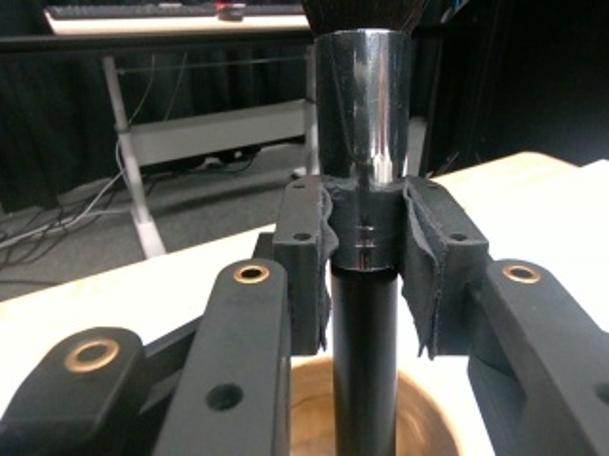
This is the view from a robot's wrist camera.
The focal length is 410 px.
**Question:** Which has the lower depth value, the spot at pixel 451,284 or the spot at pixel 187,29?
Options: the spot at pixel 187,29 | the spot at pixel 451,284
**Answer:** the spot at pixel 451,284

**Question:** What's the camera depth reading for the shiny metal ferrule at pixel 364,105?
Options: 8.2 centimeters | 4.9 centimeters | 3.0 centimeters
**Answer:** 8.2 centimeters

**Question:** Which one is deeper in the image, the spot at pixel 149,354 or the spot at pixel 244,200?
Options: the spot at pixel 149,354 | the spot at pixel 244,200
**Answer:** the spot at pixel 244,200

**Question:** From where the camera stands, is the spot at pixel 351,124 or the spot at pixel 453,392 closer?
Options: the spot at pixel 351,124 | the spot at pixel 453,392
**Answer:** the spot at pixel 351,124

